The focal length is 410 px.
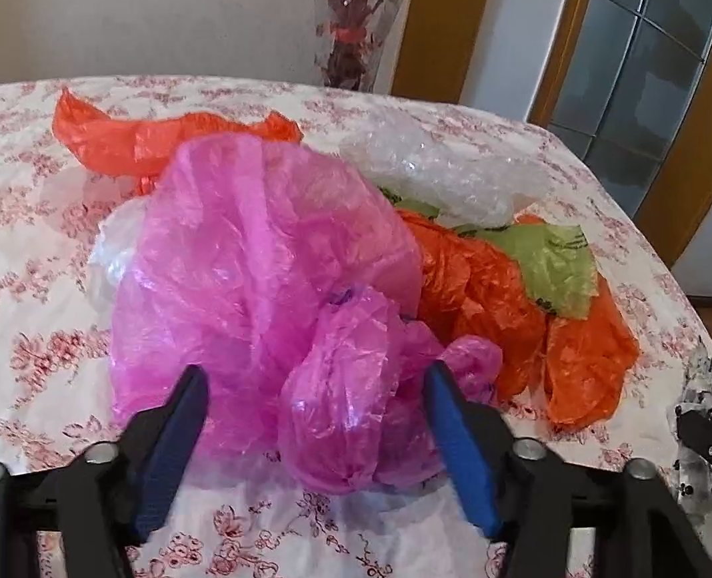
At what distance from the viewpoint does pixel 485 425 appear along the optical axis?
8.8cm

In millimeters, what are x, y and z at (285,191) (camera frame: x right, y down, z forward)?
(-22, -30, 125)

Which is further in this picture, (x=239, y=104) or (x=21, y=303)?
(x=239, y=104)

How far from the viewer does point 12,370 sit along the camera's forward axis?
0.424 feet

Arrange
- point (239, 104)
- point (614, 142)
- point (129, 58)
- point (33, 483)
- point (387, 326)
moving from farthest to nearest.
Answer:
point (614, 142), point (129, 58), point (239, 104), point (387, 326), point (33, 483)

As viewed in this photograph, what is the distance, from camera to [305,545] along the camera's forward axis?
120 millimetres

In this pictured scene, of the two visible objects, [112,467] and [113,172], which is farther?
[113,172]

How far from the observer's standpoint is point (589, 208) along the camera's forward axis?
35.4cm

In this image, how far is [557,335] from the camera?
0.608 ft

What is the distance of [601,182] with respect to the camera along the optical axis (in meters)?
1.411

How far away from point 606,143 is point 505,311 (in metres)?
1.535

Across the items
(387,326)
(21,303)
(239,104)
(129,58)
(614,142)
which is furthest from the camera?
(614,142)

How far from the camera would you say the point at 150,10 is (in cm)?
62.7

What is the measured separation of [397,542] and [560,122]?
4.781ft

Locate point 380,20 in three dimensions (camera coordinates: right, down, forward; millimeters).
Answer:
(40, -354, 461)

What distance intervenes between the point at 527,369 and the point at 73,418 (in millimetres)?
193

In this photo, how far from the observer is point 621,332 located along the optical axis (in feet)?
0.696

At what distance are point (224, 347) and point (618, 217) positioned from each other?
40.7 cm

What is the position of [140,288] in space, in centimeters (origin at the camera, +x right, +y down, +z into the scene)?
(-6.9, 0.0, 12.0)

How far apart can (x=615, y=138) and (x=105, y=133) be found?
1650 millimetres

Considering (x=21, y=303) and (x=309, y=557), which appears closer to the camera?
(x=309, y=557)

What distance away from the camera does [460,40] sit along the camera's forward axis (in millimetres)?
735

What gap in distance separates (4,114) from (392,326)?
0.455 metres
